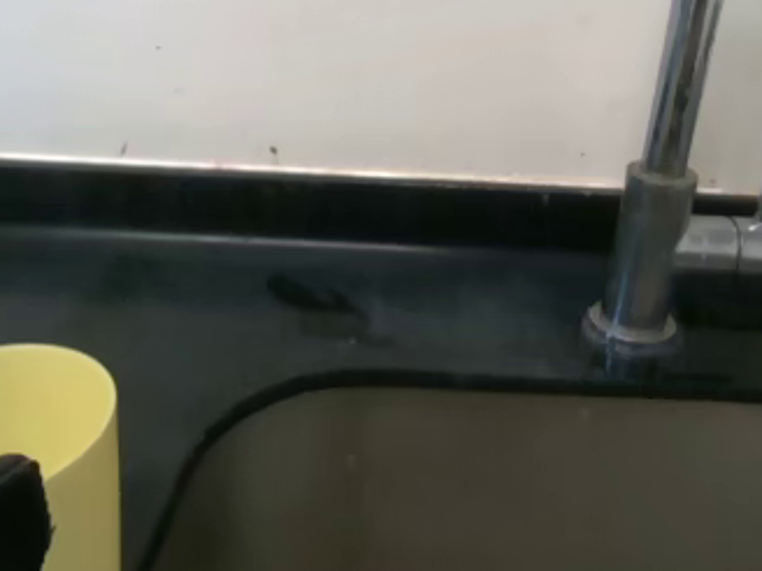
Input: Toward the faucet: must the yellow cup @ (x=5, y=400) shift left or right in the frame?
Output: Right
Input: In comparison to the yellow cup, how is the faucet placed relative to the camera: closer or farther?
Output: Farther
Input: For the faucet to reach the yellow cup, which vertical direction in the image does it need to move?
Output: Down
